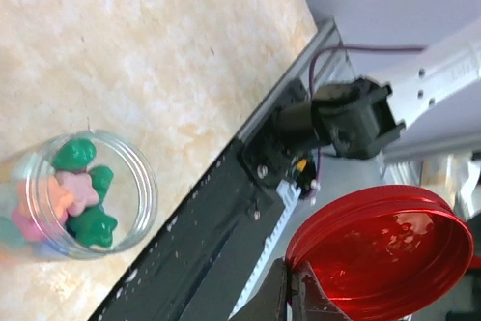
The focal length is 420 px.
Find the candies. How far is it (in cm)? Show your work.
Pixel: (81, 190)
Opposite edges: (72, 172), (84, 209)
Size in the image = sqrt((84 - 72)^2 + (209 - 172)^2) = 39 px
Real size: about 2.0 cm
Distance from the camera = focal length * real size / size in the image = 420 * 2.0 / 39 = 21.5 cm
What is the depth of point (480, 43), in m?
0.44
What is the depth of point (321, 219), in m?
0.13
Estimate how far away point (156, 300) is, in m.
0.36
